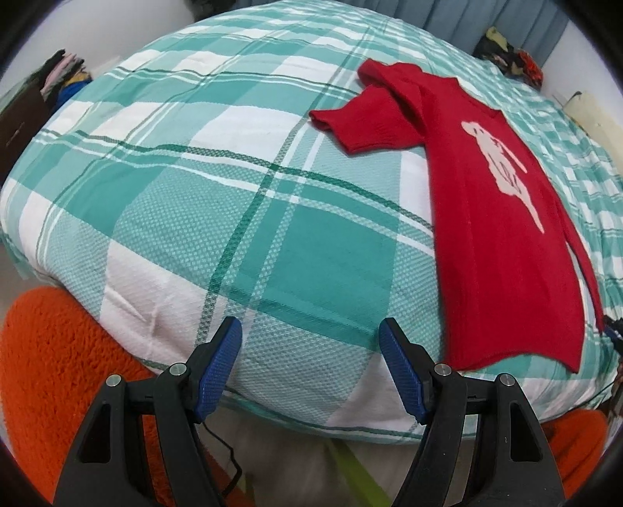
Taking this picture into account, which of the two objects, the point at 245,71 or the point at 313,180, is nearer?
the point at 313,180

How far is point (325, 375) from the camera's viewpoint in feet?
0.394

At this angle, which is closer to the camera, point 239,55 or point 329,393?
point 329,393

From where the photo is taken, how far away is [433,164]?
0.595 ft

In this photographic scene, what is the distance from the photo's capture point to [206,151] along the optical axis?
156 mm

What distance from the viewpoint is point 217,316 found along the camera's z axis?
11.4cm

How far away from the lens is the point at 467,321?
125mm

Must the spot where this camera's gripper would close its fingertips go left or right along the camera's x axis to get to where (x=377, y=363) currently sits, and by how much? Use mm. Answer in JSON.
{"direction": "right", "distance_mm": 38}

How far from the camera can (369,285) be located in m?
0.130

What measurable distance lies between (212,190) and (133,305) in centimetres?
8.6

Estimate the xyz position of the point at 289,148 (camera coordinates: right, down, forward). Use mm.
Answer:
(-14, -81, 164)

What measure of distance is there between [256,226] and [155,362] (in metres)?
0.111

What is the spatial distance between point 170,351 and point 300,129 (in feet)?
0.618

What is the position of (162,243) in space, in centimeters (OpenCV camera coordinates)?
(-8.3, -0.9, 11.8)

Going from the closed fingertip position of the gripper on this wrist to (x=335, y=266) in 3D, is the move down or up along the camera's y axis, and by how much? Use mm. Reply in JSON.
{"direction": "up", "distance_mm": 30}

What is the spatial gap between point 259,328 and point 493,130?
46.9cm

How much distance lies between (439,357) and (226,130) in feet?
0.742

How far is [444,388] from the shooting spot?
0.202 ft

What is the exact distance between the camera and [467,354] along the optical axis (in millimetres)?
117

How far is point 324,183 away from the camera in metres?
0.153

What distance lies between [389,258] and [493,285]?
94mm

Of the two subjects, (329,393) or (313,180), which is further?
(313,180)

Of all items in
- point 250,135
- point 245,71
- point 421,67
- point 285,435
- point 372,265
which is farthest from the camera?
point 285,435

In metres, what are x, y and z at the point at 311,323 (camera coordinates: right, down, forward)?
(0.001, 0.033, 0.119)

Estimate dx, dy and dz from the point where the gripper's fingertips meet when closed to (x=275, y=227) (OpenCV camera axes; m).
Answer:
(-0.018, -0.052, 0.003)

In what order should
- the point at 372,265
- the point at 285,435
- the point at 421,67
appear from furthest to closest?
the point at 285,435, the point at 421,67, the point at 372,265

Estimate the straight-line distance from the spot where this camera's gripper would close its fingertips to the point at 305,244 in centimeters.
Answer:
4.3
